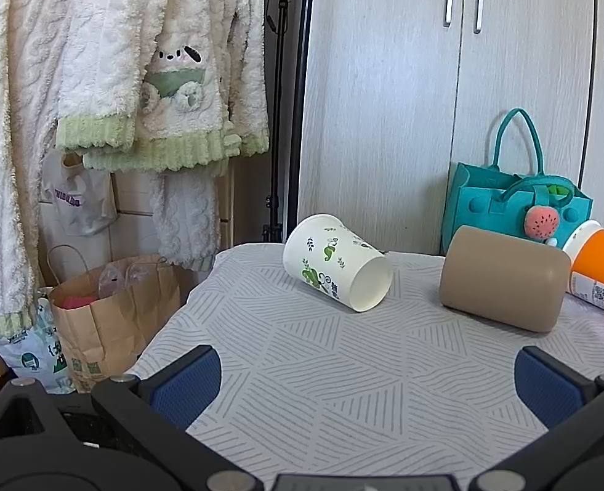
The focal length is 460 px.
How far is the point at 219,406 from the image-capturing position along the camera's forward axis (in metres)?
0.262

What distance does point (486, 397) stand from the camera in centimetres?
27.5

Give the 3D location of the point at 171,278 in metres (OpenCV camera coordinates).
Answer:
(-0.319, 0.080, 1.088)

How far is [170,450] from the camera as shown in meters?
0.071

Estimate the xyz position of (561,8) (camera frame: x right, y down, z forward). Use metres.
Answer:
(0.609, -0.581, 0.871)

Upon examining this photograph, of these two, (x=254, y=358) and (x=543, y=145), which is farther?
(x=543, y=145)

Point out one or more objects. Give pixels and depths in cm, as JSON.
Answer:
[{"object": "table", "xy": [358, 392], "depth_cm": 28.2}, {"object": "tan cup", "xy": [503, 286], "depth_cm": 35.3}]

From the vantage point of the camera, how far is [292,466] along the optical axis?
8.56 inches

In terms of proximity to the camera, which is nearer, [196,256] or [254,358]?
[254,358]

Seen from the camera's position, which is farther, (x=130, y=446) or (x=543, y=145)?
(x=543, y=145)

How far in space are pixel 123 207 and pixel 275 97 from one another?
527 millimetres

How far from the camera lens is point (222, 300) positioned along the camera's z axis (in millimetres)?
390

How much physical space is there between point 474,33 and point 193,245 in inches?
32.31

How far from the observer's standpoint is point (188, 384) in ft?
0.402

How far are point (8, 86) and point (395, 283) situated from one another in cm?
75.9

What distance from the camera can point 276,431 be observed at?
0.801 feet

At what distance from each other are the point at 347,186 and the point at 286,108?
0.942 ft

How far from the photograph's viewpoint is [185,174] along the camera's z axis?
101.9 cm
